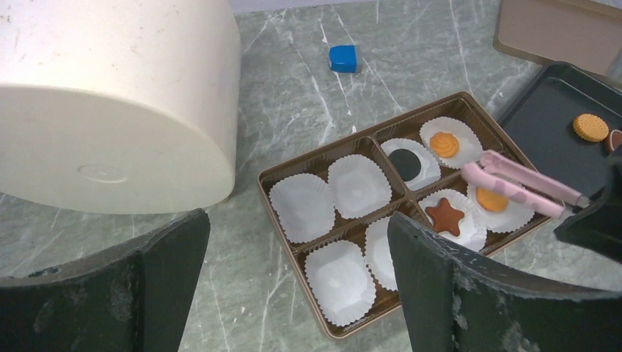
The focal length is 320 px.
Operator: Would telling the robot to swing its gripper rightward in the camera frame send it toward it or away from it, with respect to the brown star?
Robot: toward it
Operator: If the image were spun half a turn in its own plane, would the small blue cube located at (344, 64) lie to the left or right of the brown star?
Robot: right
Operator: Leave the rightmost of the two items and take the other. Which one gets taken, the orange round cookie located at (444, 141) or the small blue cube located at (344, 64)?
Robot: the small blue cube
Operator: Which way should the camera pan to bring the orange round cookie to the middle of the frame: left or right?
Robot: right
